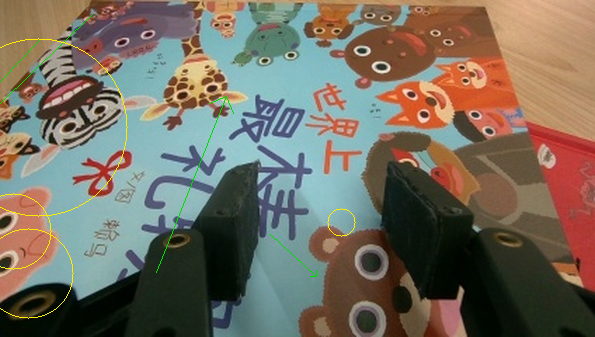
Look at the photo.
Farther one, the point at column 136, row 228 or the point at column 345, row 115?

the point at column 345, row 115

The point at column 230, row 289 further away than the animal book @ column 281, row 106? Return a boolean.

false

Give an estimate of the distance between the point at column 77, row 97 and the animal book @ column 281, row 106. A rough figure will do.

11 cm

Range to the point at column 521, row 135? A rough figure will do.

13 cm

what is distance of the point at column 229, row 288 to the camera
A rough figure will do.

7 cm

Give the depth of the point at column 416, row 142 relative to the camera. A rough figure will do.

13 cm

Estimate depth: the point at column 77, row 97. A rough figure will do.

16 cm

